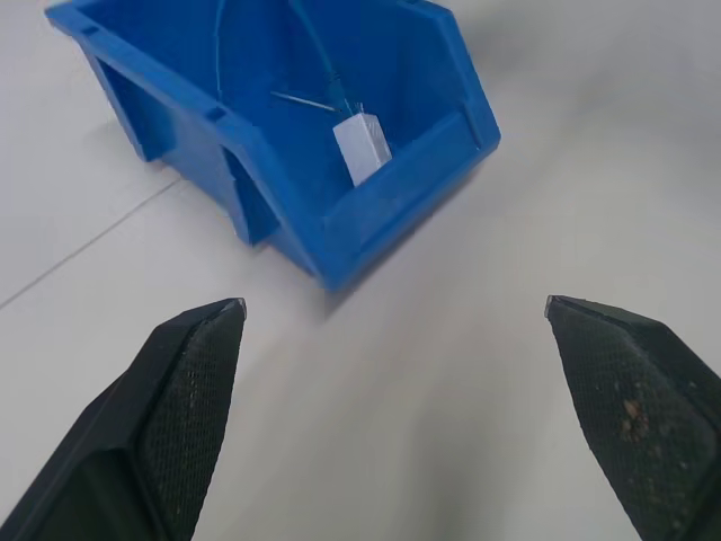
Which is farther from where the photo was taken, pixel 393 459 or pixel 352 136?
pixel 352 136

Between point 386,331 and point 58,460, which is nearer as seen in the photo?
point 58,460

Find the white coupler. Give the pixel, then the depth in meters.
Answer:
(361, 148), 0.241 meters

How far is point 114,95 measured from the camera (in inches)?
9.25

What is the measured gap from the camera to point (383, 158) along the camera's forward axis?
24.2 centimetres

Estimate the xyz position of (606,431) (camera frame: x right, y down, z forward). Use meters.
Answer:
(0.044, 0.029, 0.079)

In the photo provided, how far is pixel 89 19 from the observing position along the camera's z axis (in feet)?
0.697

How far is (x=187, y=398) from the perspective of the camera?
70 mm

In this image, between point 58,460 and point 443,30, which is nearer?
point 58,460

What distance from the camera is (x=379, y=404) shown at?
188 mm

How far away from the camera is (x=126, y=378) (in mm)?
67

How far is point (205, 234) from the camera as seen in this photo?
249 mm

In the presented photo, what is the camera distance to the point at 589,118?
29.7cm

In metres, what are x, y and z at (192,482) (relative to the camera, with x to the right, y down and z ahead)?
(-0.027, 0.033, 0.070)

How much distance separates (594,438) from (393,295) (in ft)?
0.468

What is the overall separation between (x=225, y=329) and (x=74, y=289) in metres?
0.189

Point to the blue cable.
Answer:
(320, 58)

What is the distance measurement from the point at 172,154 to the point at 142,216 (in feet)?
0.133
